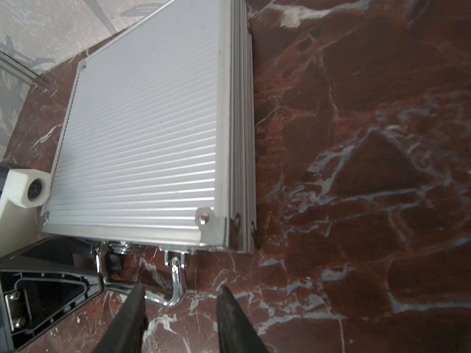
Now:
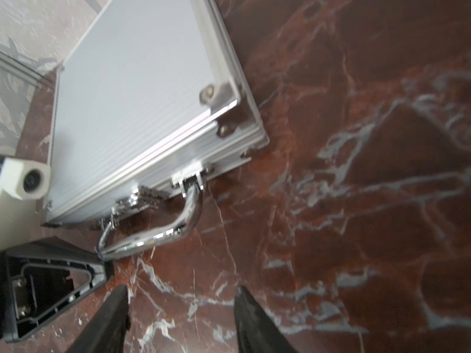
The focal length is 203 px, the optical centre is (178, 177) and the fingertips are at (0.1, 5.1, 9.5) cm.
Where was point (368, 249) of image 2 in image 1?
[347, 249]
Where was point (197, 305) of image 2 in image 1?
[198, 300]
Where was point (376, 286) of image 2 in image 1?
[353, 280]
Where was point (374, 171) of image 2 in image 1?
[352, 185]
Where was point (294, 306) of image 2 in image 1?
[286, 299]
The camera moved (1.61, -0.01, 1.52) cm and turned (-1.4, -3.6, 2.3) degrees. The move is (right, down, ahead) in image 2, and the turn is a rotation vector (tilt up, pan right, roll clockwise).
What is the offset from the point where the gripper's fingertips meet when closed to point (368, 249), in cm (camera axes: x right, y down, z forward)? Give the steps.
Same point in image 1: (347, 249)
Lens distortion: small
With the camera's turn undone = (347, 249) rotated by (1.4, 3.6, -2.3) degrees = (371, 240)
Parallax in y = 240 - 249 = -9 px, too small to triangulate
Estimated depth ≈ 10.3 cm
Right of the camera ≈ 9.7 cm
Down from the camera ≈ 3.4 cm
Offset = (right, down, depth) - fingertips = (9.7, 3.4, 10.3) - (0.1, 5.1, 9.5) = (9.6, -1.7, 0.8) cm
Between the fingers? no
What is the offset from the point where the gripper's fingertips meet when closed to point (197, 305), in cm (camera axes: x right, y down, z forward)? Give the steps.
Same point in image 1: (198, 300)
Lens distortion: small
With the camera's turn undone = (198, 300) rotated by (1.4, 3.6, -2.3) degrees = (215, 293)
Parallax in x = 215 - 197 = 18 px
Pixels from centre = 215 - 178 = 37 px
Depth = (focal length · move right - pixels from centre · move ahead) / parallax = (203 · 1.61 - 37 · 1.52) / 18 = (326.83 - 56.24) / 18 = 270.59 / 18 = 15.0 cm
Right of the camera ≈ 1.4 cm
Down from the camera ≈ 8.7 cm
Offset = (right, down, depth) - fingertips = (1.4, 8.7, 15.0) - (0.1, 5.1, 9.5) = (1.3, 3.6, 5.5) cm
Between the fingers? no
